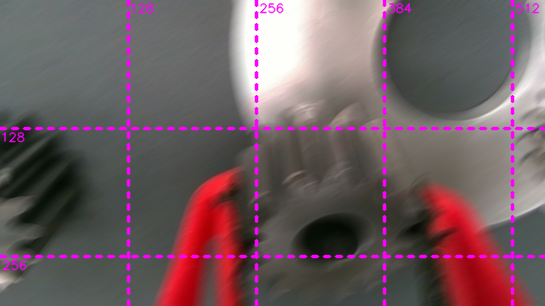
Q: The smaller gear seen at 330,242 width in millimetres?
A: 38 mm
